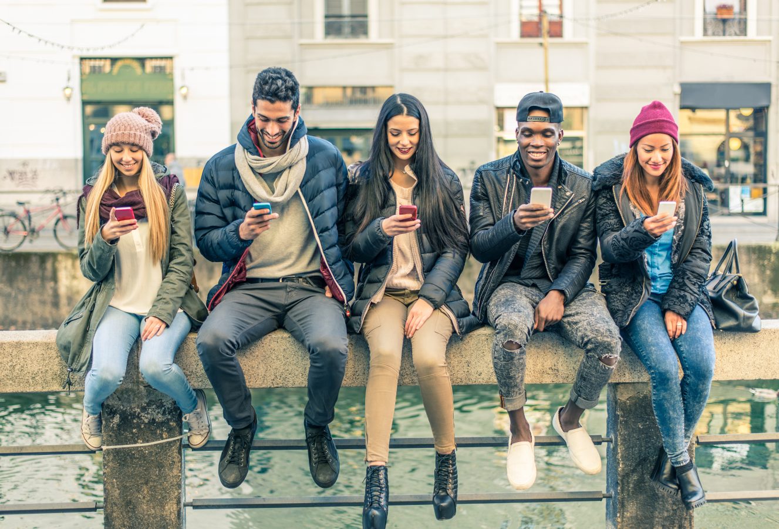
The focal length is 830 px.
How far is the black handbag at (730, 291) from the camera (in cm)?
350.8
